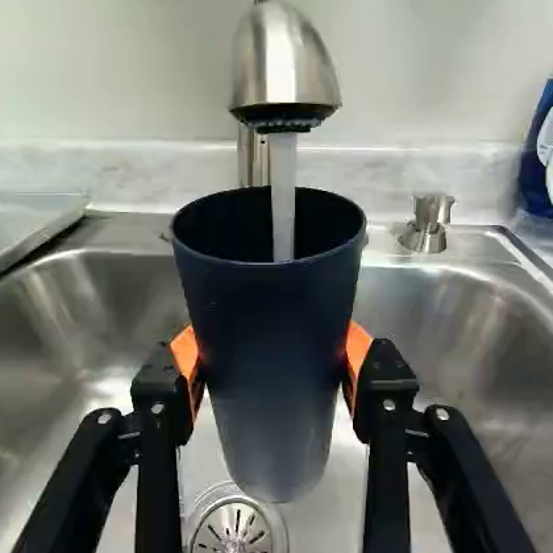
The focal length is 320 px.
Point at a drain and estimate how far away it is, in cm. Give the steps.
Pixel: (235, 544)
Edges: (190, 527), (286, 527)
Size in pixels = 286 − 190 = 96 px
True size ≈ 10.2 cm
Distance = focal length × true size / size in pixels = 320 × 10.2 / 96 = 34.0 cm
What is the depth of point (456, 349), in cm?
34.3
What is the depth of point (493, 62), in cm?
35.8
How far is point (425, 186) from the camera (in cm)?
42.0
